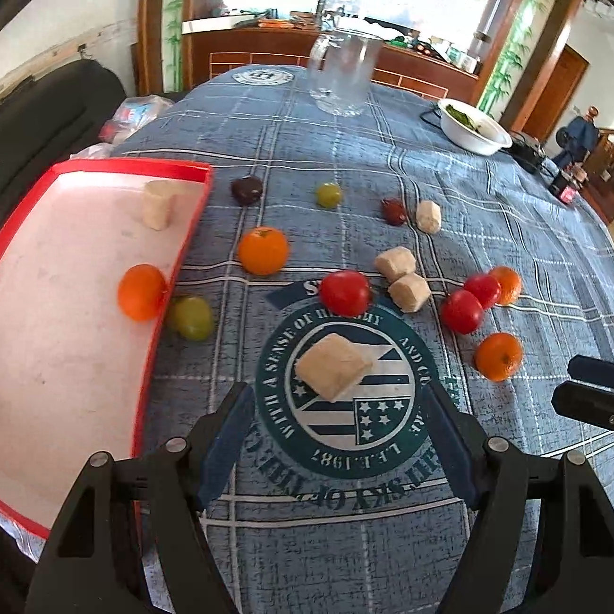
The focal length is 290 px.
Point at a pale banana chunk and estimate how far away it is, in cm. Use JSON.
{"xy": [334, 365], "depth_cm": 15.1}
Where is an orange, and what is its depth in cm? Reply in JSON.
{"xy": [499, 353], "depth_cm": 17.7}
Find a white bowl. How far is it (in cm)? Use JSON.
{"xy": [470, 143], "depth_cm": 39.8}
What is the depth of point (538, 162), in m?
0.446
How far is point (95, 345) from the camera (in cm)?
13.9
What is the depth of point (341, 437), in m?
0.158
